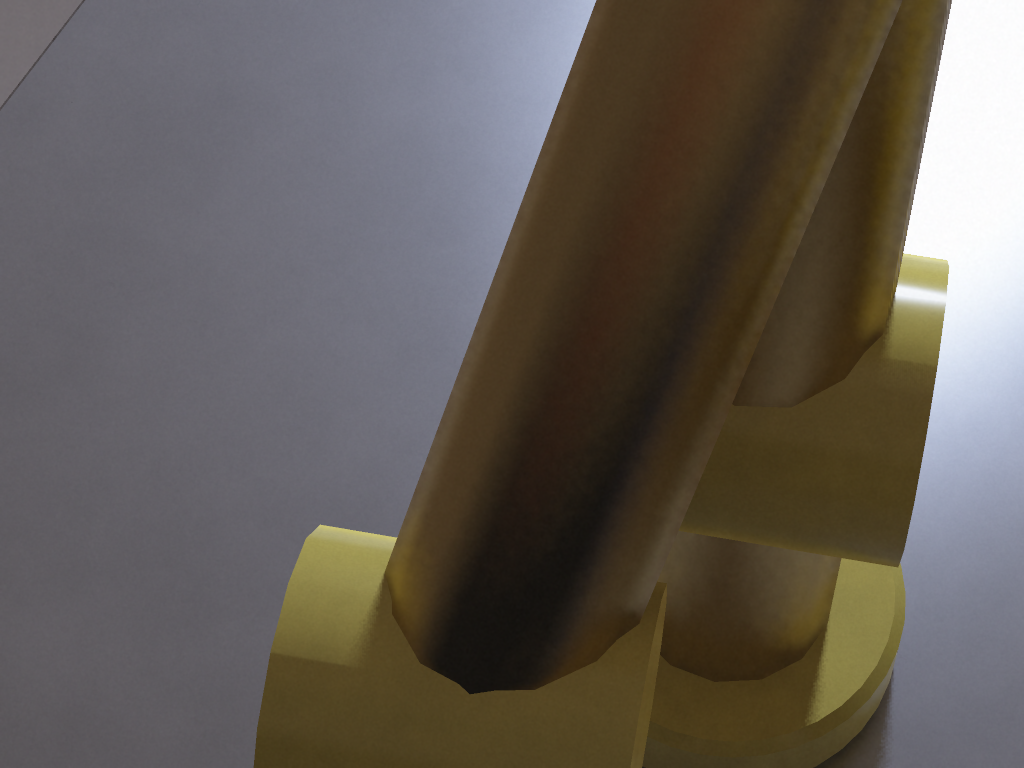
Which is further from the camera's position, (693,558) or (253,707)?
(253,707)

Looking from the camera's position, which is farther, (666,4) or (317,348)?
(317,348)

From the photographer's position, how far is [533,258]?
70.4cm

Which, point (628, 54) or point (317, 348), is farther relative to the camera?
point (317, 348)

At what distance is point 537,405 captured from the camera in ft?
2.328

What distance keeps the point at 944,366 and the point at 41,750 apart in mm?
357

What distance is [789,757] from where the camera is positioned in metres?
0.937

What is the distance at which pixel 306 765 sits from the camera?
0.749m

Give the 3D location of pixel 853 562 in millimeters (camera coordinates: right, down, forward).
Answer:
(117, 61, 960)

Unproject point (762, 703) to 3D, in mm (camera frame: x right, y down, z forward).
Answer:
(84, 107, 934)

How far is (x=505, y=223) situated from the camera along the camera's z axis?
107.2 centimetres

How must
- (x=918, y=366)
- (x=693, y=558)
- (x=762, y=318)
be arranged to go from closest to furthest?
1. (x=762, y=318)
2. (x=918, y=366)
3. (x=693, y=558)

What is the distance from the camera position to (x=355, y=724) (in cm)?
74.5

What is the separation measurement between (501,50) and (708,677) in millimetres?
299

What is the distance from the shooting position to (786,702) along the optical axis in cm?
93.4

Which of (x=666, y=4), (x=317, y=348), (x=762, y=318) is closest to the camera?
(x=666, y=4)

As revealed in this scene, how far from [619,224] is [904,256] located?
0.165 metres

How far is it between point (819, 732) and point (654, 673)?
0.479 ft

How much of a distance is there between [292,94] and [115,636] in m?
0.240

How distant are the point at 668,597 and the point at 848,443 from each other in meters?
0.132

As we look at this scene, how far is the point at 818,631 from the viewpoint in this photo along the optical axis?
941 mm

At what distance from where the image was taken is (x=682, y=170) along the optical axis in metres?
0.675

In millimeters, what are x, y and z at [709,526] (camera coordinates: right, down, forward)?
(58, 42, 823)
